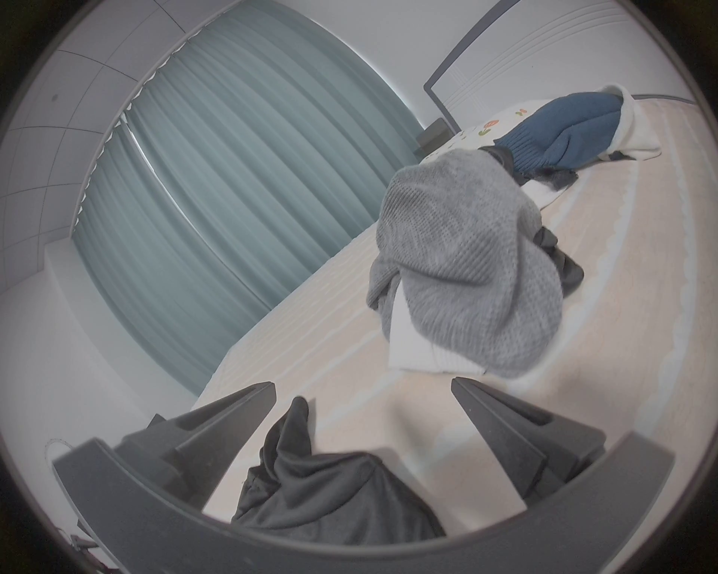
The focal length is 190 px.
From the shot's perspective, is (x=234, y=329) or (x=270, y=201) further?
(x=234, y=329)

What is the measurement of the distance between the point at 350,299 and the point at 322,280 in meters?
0.352

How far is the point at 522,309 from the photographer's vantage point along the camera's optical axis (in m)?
0.076

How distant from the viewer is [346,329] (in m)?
0.293

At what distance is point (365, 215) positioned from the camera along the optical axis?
1.261 metres

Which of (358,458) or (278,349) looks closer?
(358,458)

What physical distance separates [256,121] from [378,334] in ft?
5.000

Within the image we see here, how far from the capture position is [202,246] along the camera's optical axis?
3.856 ft

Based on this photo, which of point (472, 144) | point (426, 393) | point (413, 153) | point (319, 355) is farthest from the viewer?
point (413, 153)

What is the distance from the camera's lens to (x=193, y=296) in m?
1.290

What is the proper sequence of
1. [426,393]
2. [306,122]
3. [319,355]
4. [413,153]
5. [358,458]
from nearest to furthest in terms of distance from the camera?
[358,458], [426,393], [319,355], [306,122], [413,153]

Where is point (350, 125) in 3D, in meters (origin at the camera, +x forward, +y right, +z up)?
(1.057, -0.056, 1.076)

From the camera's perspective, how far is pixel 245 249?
4.013ft

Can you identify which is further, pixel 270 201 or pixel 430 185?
pixel 270 201

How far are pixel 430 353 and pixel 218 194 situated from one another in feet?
5.073

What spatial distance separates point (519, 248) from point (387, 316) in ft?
0.472

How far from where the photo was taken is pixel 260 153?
1.025 meters

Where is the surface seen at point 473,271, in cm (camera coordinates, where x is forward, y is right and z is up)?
(9.4, 6.2, 0.9)

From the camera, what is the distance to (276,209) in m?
1.168

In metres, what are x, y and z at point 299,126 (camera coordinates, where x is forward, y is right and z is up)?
(1.002, -0.386, 1.042)

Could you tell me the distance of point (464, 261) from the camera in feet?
0.321

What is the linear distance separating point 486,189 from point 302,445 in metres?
0.248

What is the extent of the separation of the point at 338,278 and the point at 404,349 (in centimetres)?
43.6
